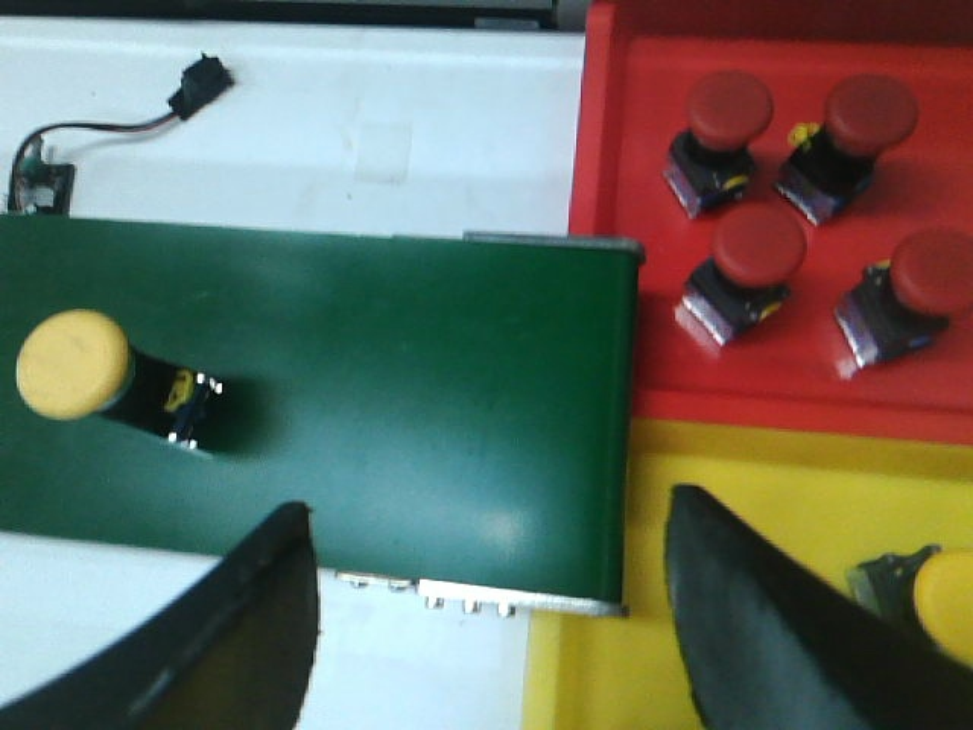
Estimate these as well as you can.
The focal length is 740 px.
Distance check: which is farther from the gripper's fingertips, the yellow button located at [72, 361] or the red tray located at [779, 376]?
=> red tray
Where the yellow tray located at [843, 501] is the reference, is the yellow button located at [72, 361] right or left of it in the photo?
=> left
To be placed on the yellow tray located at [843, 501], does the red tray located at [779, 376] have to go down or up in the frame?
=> down
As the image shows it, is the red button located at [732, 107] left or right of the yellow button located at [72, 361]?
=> right
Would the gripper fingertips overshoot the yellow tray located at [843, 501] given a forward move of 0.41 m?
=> yes
